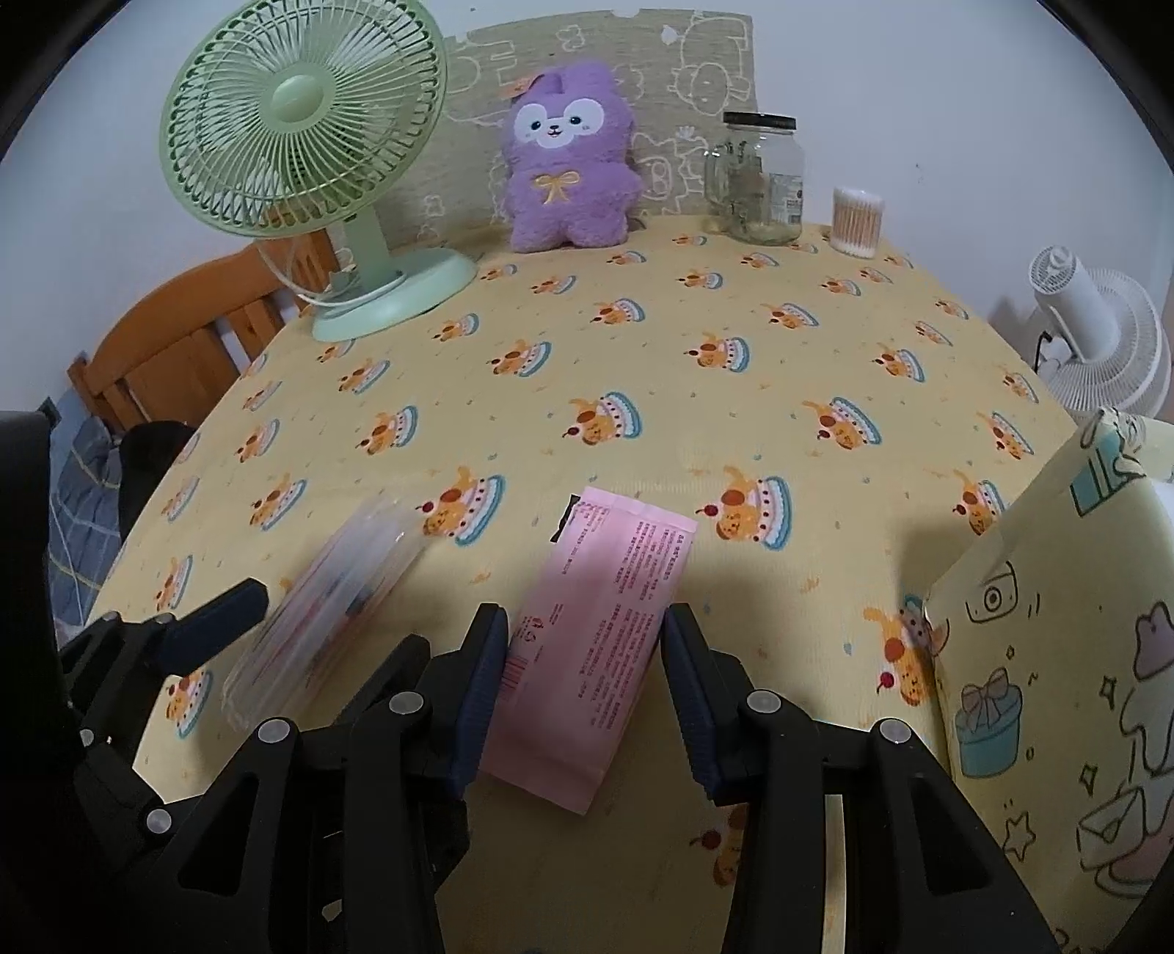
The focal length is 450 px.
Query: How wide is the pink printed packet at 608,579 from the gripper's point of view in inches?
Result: ~1.5 in.
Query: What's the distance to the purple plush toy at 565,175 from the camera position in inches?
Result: ~13.3 in.
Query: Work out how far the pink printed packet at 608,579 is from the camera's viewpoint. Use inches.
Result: ~5.0 in.
